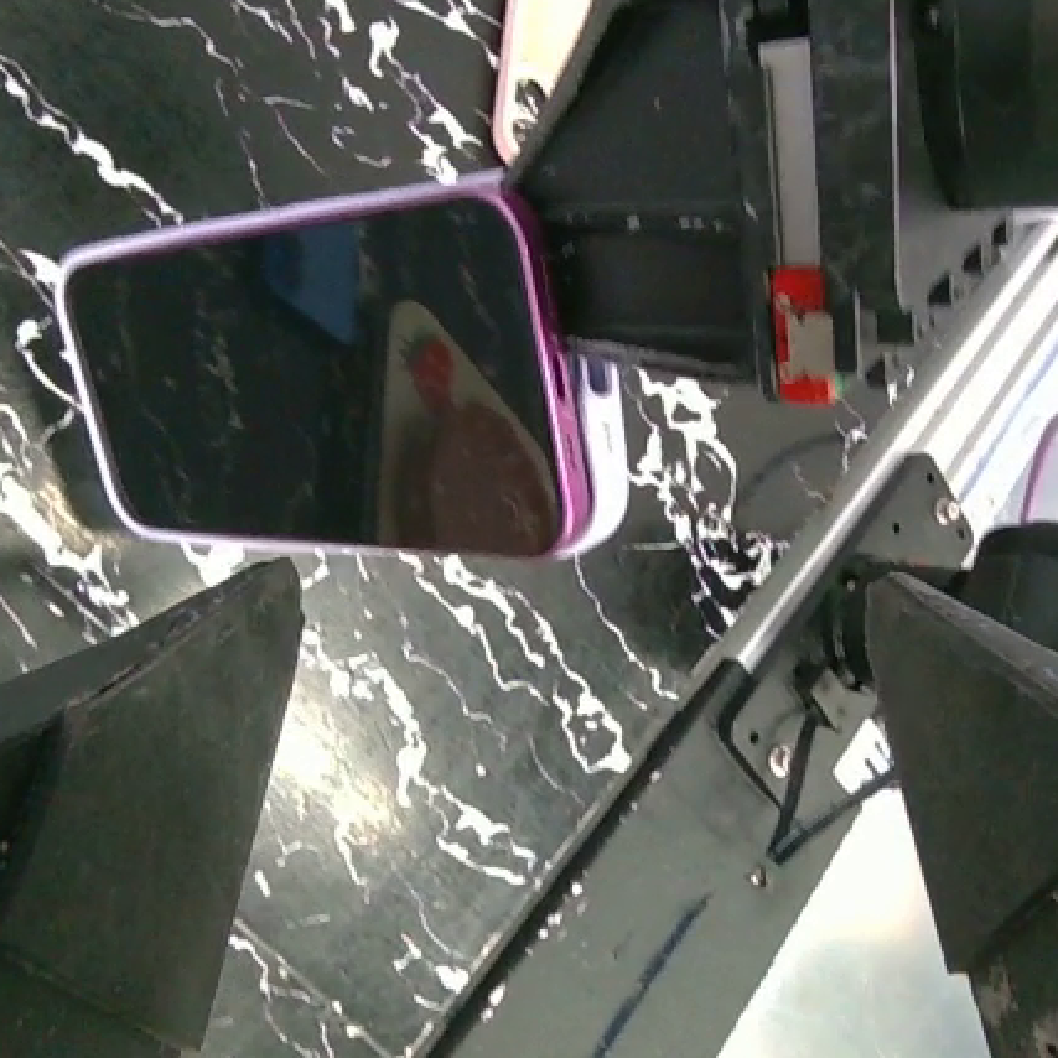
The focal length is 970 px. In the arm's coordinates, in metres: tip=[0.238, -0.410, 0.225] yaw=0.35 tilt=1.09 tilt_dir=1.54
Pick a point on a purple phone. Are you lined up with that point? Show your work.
Purple phone: at (315, 380)
Where the gripper would land if lowered straight down: (220, 579)
Offset right in the image: about -0.018 m (as if seen from straight overhead; perspective puts the point's pixel right of the landing spot)
Offset up in the image: about 0.043 m
Image right, in the arm's axes = (cos(yaw), sin(yaw)) = (cos(0.35), sin(0.35)) = (0.939, 0.343)
Image up, in the arm's axes = (-sin(yaw), cos(yaw)) = (-0.343, 0.939)
Move = offset right * image right + offset up * image up = -0.018 * (0.939, 0.343) + 0.043 * (-0.343, 0.939) = (-0.032, 0.034) m
New position = tip + move = (0.238, -0.410) + (-0.032, 0.034) = (0.206, -0.376) m
Distance to move = sqrt((-0.032)^2 + 0.034^2) = 0.047 m
Lined up (within 0.02 m)? 0.047 >= 0.02, so no
